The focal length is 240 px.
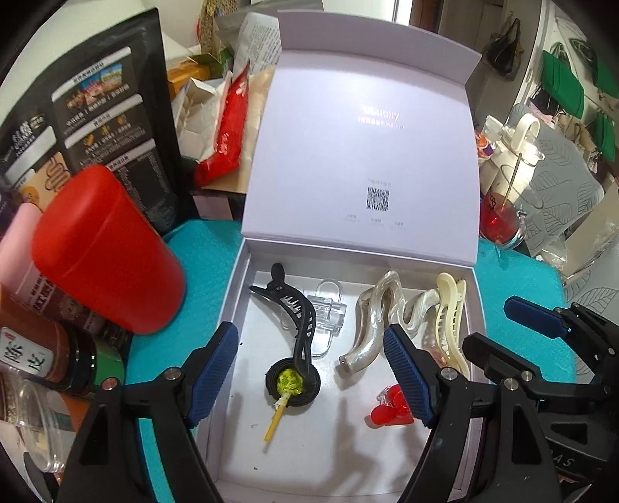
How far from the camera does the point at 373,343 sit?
171mm

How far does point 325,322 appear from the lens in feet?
0.709

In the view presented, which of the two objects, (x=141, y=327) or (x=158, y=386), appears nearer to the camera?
(x=158, y=386)

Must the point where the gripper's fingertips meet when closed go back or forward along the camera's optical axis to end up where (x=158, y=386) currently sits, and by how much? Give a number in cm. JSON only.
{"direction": "back", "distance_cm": 6.6}

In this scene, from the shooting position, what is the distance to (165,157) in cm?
18.7

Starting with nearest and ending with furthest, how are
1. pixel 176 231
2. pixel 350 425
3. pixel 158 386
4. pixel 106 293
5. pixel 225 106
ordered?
pixel 158 386 → pixel 106 293 → pixel 350 425 → pixel 225 106 → pixel 176 231

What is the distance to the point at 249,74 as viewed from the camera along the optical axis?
7.75 inches

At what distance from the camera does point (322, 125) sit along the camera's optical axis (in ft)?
0.616

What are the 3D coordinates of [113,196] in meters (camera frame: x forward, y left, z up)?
(0.121, 0.137, 0.046)

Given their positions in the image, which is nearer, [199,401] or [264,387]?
[199,401]

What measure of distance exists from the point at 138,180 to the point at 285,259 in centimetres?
16.8

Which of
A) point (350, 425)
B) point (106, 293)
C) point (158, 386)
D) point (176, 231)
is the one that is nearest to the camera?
point (158, 386)

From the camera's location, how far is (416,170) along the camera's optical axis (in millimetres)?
186

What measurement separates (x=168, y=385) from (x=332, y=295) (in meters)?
0.181

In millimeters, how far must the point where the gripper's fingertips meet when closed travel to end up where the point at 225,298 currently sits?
72

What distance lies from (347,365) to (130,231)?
0.194 m

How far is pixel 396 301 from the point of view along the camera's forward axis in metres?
0.192

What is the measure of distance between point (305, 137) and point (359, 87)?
8.2 centimetres

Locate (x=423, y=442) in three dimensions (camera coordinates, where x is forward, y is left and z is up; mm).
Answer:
(154, -108, -169)

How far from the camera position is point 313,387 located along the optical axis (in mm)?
167

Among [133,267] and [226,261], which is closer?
[133,267]

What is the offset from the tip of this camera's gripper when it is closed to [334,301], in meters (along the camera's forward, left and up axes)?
(0.097, -0.026, -0.004)

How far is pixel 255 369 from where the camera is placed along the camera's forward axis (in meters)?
0.190

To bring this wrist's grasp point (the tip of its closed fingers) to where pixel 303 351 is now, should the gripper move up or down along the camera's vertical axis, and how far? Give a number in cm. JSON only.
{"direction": "down", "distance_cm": 3.5}

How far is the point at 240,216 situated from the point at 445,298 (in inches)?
9.17

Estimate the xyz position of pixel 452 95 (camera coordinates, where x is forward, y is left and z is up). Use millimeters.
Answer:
(180, -161, 186)
